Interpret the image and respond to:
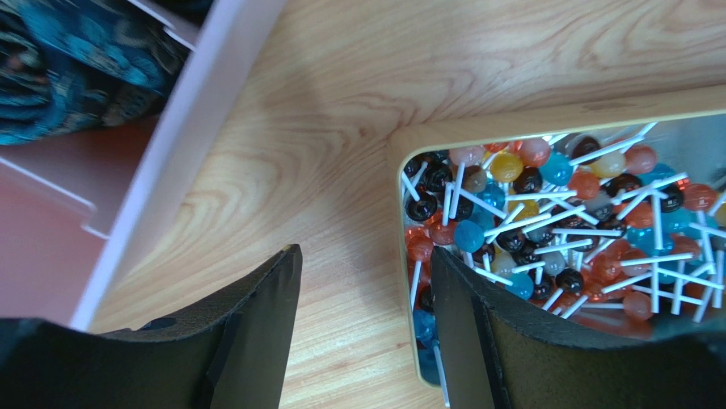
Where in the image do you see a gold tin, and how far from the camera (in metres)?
(477,132), 0.152 metres

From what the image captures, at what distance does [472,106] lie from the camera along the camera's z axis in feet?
0.567

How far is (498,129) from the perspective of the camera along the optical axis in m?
0.153

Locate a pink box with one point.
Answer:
(192,128)

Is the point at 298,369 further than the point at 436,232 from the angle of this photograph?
Yes

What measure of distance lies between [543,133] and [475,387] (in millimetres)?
99

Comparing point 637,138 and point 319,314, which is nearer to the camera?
point 637,138

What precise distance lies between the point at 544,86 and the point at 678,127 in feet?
0.233

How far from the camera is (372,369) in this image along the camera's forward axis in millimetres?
228

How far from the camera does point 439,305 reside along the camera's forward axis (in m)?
0.127

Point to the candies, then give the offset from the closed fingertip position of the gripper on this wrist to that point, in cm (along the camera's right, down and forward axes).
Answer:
[545, 221], offset (8.6, -1.2, 2.7)

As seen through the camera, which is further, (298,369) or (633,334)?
(298,369)

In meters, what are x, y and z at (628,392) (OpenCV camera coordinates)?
(0.030, 0.021, 0.041)

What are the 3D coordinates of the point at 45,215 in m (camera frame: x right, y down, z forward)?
(-0.157, 0.003, 0.177)

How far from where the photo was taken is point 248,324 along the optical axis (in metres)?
0.082

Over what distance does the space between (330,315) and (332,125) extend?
10.7 cm

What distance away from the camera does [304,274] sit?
20.1 centimetres

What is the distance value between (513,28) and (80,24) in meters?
0.156

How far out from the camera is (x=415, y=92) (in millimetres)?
170

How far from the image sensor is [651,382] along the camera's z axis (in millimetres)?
38
